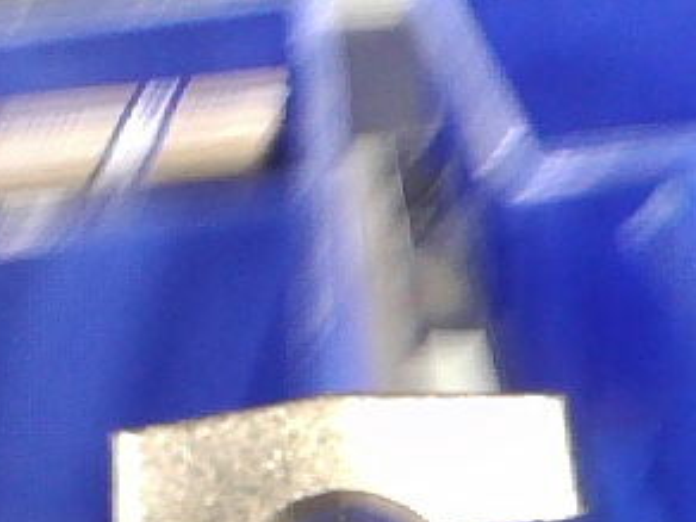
How far off is the spot at x=282, y=32 from whoever took this picture? Round it.

0.93 m.

Guess how far the flat handle seen at x=346, y=470 is from the lens. Round it.

0.11 m.

What's the z-distance of the spot at x=213, y=306 from the camera? Round it.

0.55 m.

